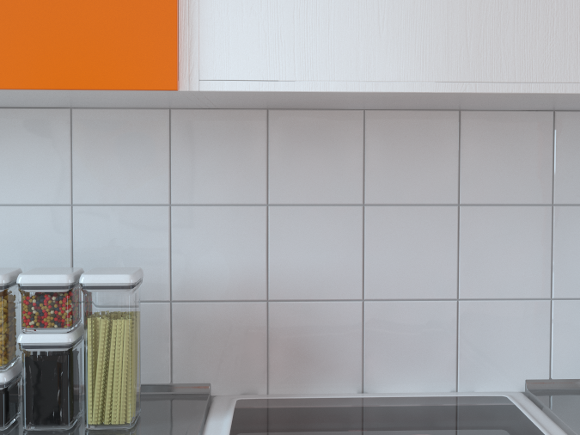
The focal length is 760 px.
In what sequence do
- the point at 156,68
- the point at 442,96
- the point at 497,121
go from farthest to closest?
the point at 497,121, the point at 442,96, the point at 156,68

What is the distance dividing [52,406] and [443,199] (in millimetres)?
799

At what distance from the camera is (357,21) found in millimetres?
1110

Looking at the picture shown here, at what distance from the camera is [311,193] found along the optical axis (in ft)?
4.84

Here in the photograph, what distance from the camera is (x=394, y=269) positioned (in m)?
1.49

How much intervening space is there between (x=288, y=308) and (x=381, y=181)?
0.31 meters

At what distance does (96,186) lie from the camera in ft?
4.81

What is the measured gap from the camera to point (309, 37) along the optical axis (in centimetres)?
111

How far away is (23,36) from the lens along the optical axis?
1092 mm

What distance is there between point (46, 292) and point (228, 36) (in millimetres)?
521

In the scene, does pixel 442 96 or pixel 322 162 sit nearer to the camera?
pixel 442 96

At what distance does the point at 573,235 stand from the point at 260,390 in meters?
0.69

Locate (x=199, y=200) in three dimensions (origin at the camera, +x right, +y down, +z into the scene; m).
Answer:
(-0.17, -0.03, 1.47)

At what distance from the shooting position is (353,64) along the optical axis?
1.11m

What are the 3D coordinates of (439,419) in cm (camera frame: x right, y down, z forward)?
(26, 35, 133)

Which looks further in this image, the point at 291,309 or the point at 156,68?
the point at 291,309

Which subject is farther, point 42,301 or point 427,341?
point 427,341

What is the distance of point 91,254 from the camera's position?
1475mm

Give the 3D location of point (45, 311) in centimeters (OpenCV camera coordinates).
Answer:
(-40, 15, 127)

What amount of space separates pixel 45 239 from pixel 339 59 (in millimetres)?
705

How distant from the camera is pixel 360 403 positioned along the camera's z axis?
55.9 inches

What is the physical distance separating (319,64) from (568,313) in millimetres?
761

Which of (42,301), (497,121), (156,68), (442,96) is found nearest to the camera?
(156,68)
